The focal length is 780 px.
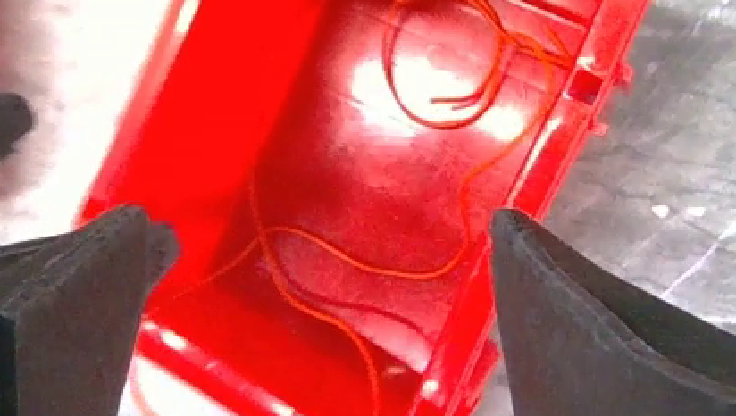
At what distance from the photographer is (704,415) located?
0.063 metres

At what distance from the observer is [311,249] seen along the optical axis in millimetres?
288

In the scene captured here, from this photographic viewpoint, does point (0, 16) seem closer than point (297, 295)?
No

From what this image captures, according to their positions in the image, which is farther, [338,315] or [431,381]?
[338,315]

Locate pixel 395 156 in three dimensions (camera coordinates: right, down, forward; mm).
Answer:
(10, -19, 277)

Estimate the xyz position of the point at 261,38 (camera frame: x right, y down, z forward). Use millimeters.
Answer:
(-38, -60, 267)

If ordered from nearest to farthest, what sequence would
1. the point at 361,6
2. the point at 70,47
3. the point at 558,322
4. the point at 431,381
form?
the point at 558,322 < the point at 431,381 < the point at 361,6 < the point at 70,47

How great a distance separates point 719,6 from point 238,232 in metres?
0.185

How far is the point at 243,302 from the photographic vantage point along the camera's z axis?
0.297 metres

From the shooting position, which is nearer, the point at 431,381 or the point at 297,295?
the point at 431,381

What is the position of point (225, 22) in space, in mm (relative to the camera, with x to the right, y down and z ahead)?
(-45, -59, 239)

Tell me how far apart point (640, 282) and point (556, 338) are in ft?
0.538

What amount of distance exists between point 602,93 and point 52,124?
0.780 feet

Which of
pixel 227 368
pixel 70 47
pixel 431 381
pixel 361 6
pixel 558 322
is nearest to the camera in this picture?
pixel 558 322

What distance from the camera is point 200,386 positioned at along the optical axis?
0.258 metres

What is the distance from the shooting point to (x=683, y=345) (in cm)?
8.4

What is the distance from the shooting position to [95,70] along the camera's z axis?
317 millimetres

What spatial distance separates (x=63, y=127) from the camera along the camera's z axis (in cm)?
32.4

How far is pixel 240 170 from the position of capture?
11.43 inches

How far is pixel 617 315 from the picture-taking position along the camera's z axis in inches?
3.67

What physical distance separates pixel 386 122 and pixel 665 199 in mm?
96

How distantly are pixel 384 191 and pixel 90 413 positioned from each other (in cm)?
17.0

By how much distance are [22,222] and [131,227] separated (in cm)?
22.2
